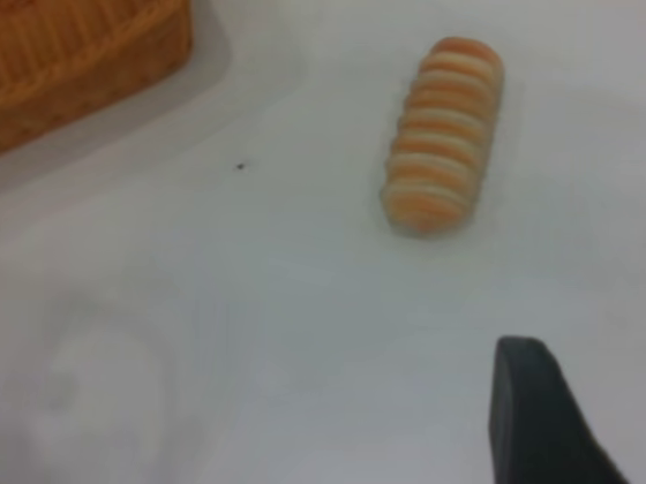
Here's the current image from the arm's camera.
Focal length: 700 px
**Quick check: the bread wider than 6 inches? Yes or no?**
No.

